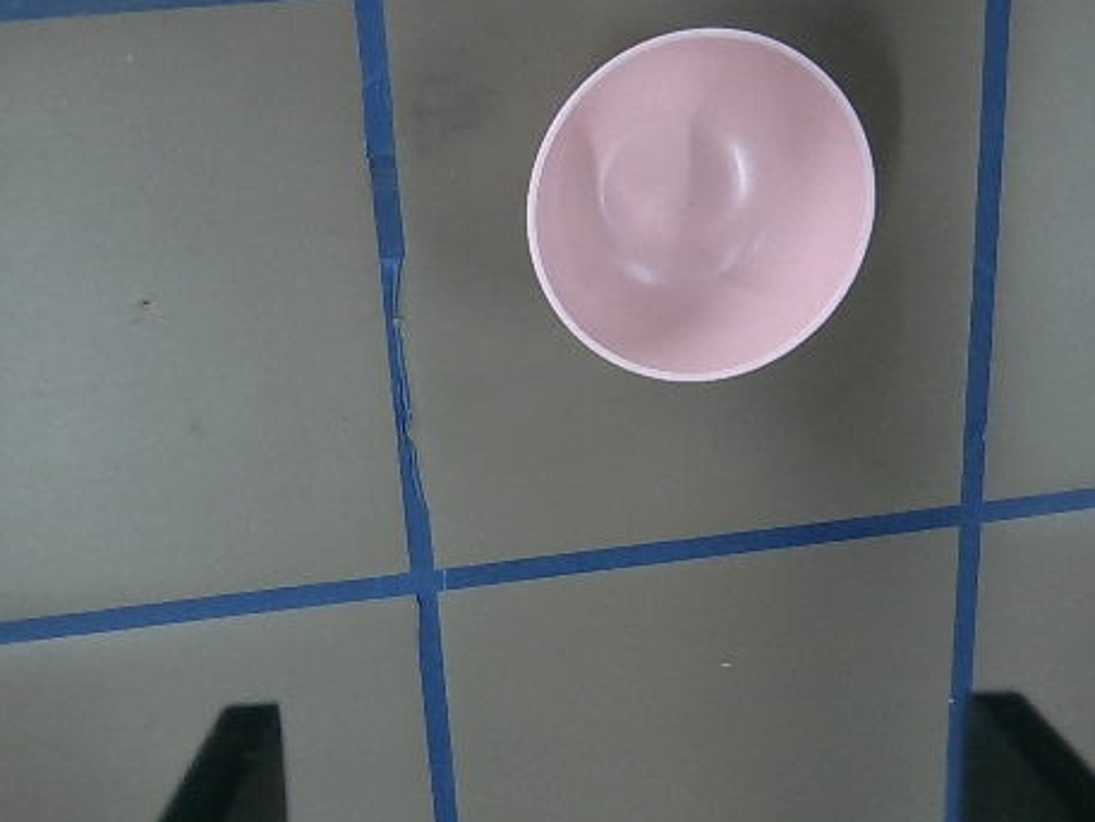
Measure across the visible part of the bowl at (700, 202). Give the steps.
True size ≈ 11.9 cm
Opposite edges: (573, 333), (827, 79)
Size in the image = √((827 - 573)² + (333 - 79)²) = 359 px
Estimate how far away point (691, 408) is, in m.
0.451
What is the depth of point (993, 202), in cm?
44.1
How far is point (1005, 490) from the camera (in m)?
0.479
